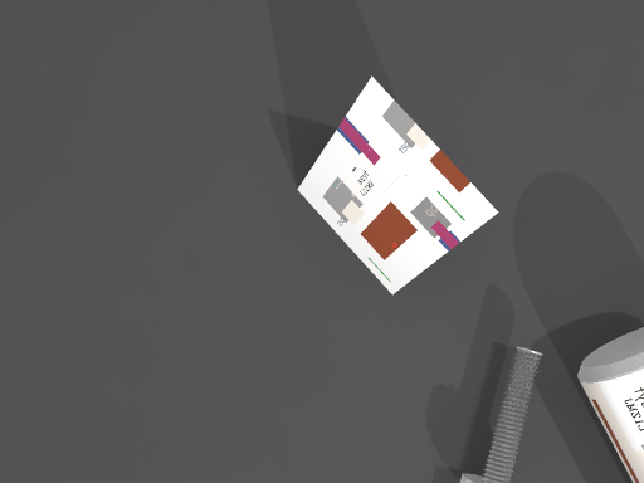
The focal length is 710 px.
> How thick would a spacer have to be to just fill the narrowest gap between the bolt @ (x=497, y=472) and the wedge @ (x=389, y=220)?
0.053 meters.
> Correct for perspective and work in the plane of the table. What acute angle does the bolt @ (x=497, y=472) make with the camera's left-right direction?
74°.
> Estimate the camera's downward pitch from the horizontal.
84°.
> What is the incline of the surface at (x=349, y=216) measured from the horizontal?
64°.
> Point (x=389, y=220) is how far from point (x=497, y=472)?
0.117 meters.
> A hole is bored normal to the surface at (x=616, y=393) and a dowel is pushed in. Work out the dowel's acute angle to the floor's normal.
53°.
